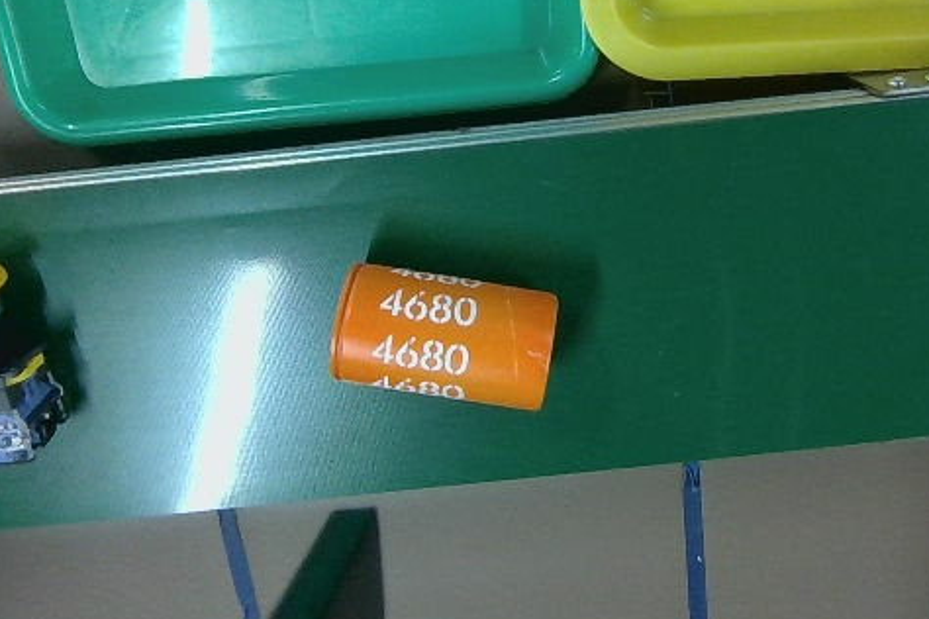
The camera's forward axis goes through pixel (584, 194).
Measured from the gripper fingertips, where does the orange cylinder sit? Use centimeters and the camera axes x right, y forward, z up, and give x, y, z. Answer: -7.4, 17.7, 0.7
